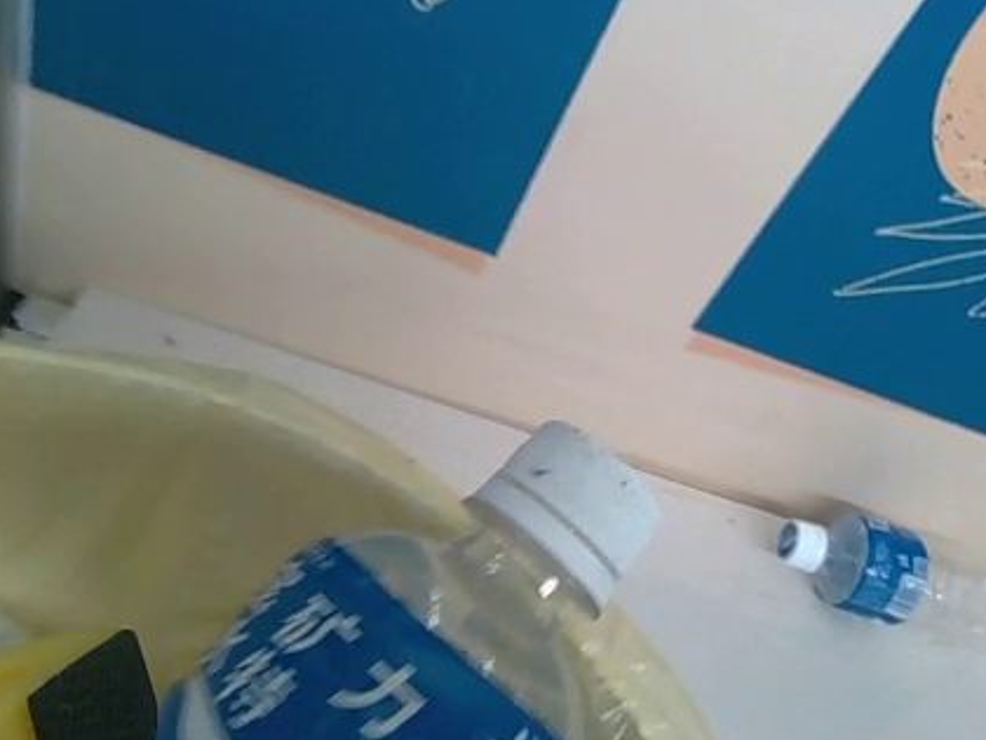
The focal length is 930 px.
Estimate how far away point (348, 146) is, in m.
0.475
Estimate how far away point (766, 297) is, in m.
0.532
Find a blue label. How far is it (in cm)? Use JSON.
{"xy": [888, 590], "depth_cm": 58.5}
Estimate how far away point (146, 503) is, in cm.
19.8
